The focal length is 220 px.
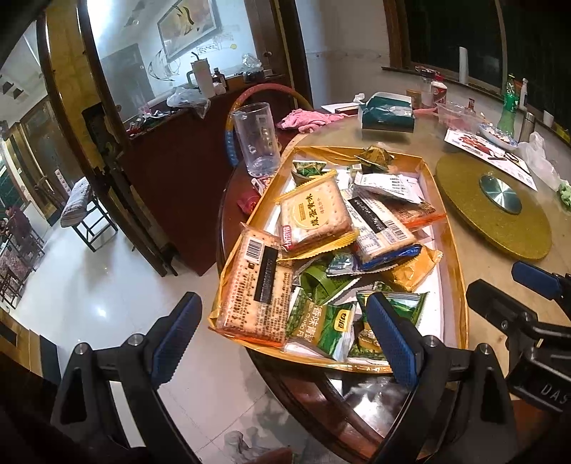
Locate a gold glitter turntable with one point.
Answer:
[496,203]

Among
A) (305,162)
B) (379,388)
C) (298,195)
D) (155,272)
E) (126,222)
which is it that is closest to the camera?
(379,388)

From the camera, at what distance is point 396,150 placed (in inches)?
17.65

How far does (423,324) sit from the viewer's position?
164mm

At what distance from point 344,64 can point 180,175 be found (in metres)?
1.523

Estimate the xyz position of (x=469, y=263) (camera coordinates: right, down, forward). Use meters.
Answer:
(0.262, 0.039, 0.225)

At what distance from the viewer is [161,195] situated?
994mm

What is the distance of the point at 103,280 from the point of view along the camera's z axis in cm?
131.5

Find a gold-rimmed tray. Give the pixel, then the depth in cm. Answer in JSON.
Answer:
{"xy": [447, 245], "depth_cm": 18.8}

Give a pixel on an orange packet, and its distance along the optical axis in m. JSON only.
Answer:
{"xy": [411, 273], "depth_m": 0.177}

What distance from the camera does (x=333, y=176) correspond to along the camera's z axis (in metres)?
0.228

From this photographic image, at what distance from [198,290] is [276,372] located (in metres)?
1.098

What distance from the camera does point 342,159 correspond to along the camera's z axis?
338mm

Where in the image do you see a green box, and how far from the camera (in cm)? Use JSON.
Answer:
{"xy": [387, 110], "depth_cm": 42.6}

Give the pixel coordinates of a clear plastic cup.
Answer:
[255, 139]

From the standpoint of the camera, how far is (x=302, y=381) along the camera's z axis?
0.597ft

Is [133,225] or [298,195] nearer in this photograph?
[298,195]

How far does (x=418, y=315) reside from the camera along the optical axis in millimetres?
151

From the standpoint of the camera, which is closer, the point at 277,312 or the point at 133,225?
the point at 277,312

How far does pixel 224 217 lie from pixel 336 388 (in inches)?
12.23

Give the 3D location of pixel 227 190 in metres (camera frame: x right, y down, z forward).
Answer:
(-0.115, -0.093, 0.437)

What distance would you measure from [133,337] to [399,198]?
10.05 inches
